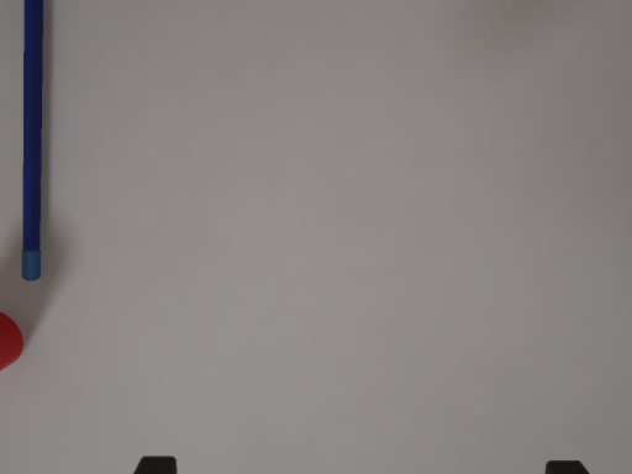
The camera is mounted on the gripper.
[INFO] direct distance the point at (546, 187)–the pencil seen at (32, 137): 0.21 meters
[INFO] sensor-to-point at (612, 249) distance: 0.20 meters
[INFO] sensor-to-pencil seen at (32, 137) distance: 0.20 meters
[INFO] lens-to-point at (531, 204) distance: 0.19 meters
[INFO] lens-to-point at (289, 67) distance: 0.19 meters
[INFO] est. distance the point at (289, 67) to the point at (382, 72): 0.04 meters
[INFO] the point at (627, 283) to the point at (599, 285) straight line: 0.01 meters
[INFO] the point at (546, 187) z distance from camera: 0.19 meters
